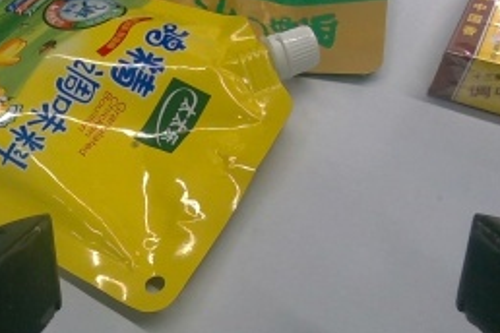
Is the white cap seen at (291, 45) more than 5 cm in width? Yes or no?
no

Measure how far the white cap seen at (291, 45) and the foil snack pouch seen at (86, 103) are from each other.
approximately 10 cm

